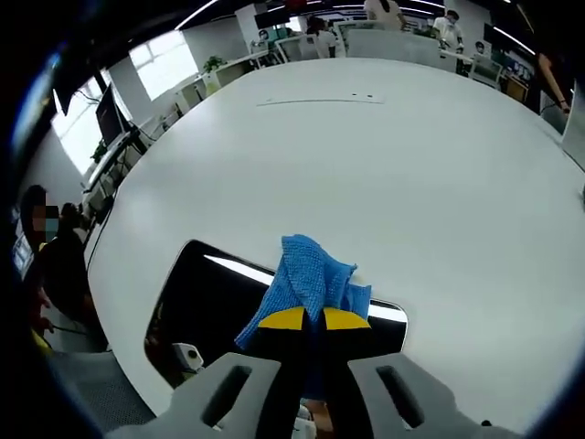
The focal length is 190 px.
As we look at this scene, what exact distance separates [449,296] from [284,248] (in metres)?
0.135

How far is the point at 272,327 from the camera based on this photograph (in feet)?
0.264

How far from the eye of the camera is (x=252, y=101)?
44.3 centimetres

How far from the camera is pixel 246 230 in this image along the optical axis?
0.622 ft

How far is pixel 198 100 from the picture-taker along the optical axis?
10.961ft

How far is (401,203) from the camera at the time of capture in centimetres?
16.8

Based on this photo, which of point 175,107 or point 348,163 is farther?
point 175,107

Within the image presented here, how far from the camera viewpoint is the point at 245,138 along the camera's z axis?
30.8cm

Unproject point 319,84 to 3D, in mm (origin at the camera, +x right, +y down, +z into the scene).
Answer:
(48, -371, 421)

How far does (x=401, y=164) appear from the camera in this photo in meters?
0.197

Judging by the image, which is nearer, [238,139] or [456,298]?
[456,298]

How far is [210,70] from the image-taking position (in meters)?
2.745

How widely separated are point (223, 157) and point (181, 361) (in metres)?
0.292

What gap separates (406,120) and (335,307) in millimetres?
306

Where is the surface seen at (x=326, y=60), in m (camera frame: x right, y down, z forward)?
(0.121, -0.778, 0.678)

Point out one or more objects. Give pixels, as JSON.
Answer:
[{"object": "mirror", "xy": [206, 307]}]

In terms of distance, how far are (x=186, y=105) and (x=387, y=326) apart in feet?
16.088

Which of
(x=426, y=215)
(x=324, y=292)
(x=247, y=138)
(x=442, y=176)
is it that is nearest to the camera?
(x=324, y=292)
